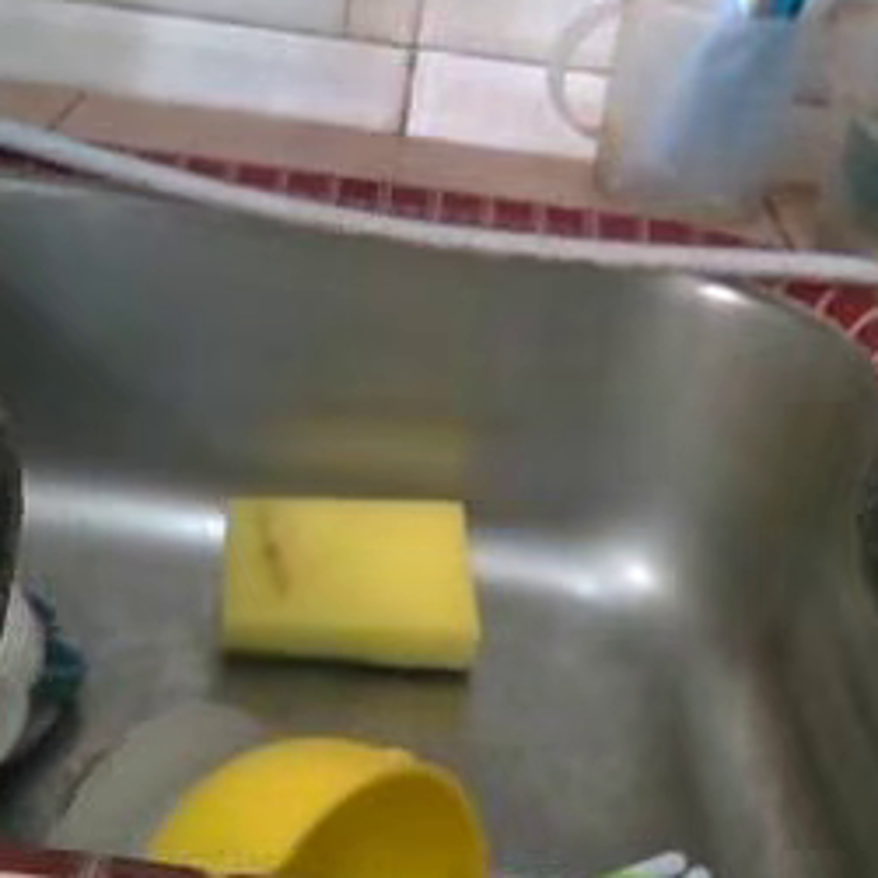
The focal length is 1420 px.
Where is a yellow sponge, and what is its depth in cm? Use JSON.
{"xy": [330, 575], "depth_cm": 51.7}
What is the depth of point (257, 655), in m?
0.514
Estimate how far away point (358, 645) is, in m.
0.506
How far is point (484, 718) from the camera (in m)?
0.503
